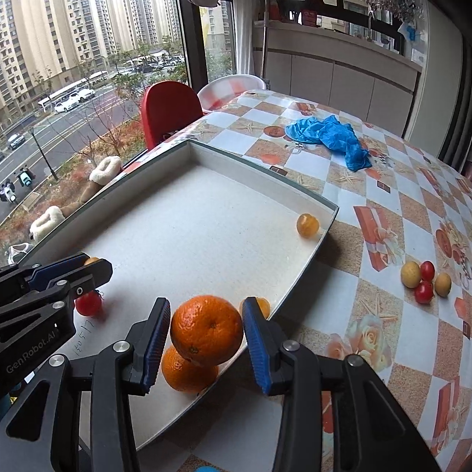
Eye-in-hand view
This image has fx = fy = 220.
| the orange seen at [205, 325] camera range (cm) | 9.6 |
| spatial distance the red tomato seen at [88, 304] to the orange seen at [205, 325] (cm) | 11.9 |
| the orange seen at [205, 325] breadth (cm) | 3.5 |
